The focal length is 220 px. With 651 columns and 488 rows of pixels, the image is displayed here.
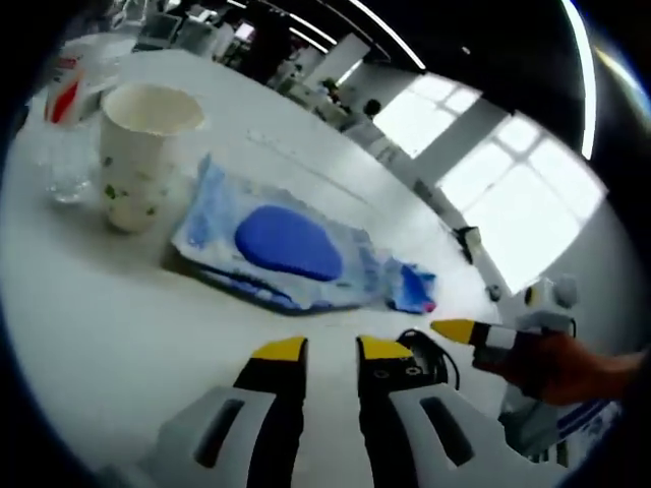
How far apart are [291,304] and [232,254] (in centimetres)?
5.6

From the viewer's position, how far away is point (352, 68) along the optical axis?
14.768 feet

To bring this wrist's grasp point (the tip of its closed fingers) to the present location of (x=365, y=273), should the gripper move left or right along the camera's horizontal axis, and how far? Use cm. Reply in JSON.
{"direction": "right", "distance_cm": 3.8}

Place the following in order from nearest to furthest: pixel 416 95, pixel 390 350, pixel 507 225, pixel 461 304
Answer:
pixel 390 350 < pixel 461 304 < pixel 507 225 < pixel 416 95

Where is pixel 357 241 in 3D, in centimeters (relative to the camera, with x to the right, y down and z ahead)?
(2.9, -0.3, 25.6)

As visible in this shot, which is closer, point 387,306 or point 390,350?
point 390,350

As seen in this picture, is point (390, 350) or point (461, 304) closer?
point (390, 350)

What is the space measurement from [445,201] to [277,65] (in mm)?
2679

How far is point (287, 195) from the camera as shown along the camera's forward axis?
8.92 inches

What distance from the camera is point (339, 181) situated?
42.0 centimetres

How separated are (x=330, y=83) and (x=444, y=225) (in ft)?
9.427

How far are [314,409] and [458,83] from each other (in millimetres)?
4367

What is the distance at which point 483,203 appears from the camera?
2.070 metres

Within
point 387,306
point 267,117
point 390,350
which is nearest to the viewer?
point 390,350

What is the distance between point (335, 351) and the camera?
6.26 inches

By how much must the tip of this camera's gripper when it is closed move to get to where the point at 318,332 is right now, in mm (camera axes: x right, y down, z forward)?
(-8, 20, 37)

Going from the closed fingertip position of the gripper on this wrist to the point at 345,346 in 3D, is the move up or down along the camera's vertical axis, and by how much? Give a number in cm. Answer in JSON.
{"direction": "down", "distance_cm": 3.7}

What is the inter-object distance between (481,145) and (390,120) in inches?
81.58

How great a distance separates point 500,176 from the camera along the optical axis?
1.915m

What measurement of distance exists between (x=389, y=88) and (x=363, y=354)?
5.366m

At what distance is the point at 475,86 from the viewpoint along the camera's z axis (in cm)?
224.3

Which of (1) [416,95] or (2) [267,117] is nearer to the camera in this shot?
(2) [267,117]

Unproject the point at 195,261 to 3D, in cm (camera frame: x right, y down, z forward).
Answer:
(-8.4, 1.1, 11.3)

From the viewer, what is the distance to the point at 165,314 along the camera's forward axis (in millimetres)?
91

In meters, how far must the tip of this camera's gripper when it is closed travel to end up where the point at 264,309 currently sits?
0.050

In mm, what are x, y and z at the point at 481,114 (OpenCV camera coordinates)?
(2169, -1885, 2169)

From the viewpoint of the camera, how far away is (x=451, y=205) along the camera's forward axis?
7.822 ft
